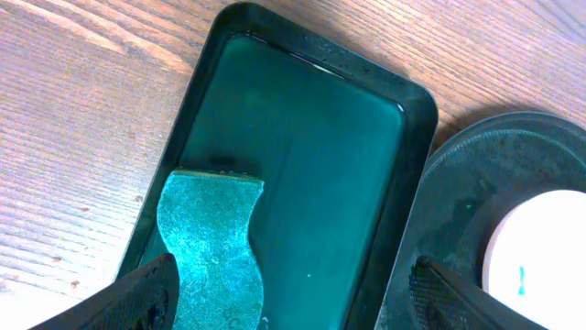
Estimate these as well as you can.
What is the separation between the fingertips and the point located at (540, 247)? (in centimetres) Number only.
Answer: 34
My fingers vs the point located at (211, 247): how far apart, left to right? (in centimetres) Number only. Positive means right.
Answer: -6
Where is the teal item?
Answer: The teal item is in the dark rectangular tray.
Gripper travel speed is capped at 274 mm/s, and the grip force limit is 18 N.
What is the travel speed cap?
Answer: The travel speed is capped at 274 mm/s.
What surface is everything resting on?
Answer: A wood-grain surface
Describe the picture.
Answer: A view from above shows a dark rectangular tray holding a flat teal item, beside a round dark dish with a white object, on a wood-grain surface, with dark gripper fingers at the lower edge.
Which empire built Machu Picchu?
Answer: Machu Picchu was built by the Inca Empire.
